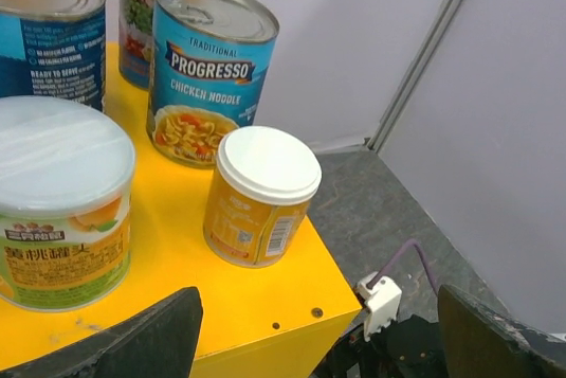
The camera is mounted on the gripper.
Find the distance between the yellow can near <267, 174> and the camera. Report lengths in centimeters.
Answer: About 24.5cm.
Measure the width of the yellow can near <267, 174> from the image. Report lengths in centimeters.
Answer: It's about 6.2cm across.
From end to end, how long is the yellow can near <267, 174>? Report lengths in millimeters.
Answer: About 93mm, I think.
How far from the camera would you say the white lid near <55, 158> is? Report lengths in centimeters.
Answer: The camera is 18.1cm from the white lid near <55, 158>.
